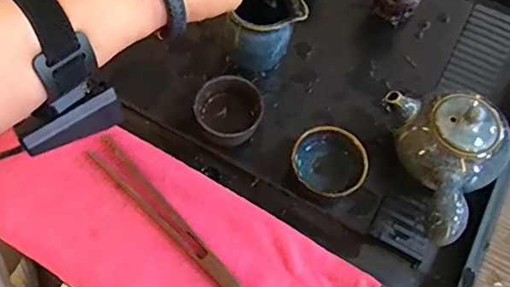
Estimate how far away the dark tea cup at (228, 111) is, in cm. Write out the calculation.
Endpoints: (228, 75), (228, 147)
True size ~ 6.7 cm
Apparent size = 147 - 75 = 72 px
Focal length ~ 490 px
Distance = focal length * true size / apparent size = 490 * 6.7 / 72 = 45.6 cm
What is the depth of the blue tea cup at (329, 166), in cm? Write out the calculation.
Endpoints: (290, 161), (369, 162)
True size ~ 6.8 cm
Apparent size = sqrt((369 - 290)**2 + (162 - 161)**2) = 79 px
Distance = focal length * true size / apparent size = 490 * 6.8 / 79 = 42.2 cm
